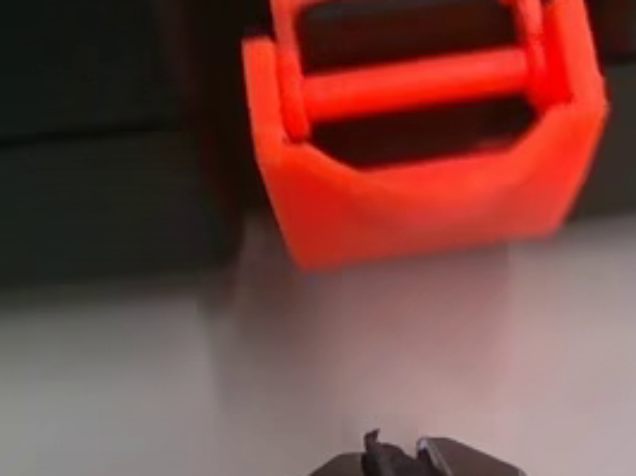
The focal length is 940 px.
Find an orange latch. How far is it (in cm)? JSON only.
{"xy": [345, 214], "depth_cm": 8.0}
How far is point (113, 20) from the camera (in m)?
0.08
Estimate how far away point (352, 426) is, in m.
0.10
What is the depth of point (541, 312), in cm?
10.9
